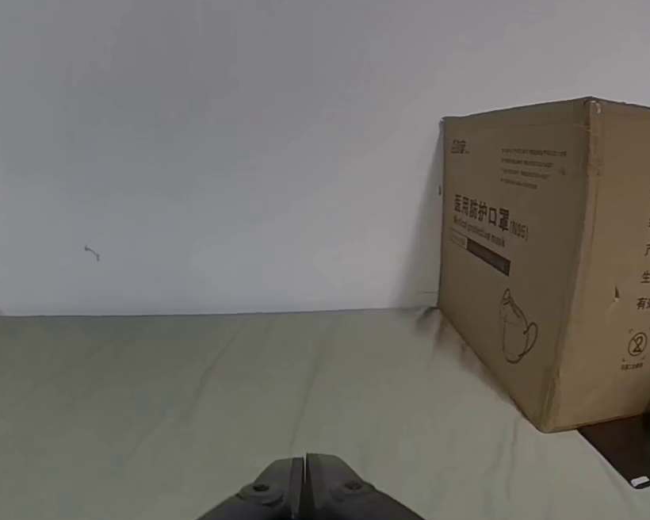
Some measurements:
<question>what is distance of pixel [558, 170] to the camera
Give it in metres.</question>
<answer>0.594</answer>
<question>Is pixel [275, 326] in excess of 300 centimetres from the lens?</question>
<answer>No</answer>
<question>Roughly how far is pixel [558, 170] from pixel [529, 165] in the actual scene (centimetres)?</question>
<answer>8.7</answer>
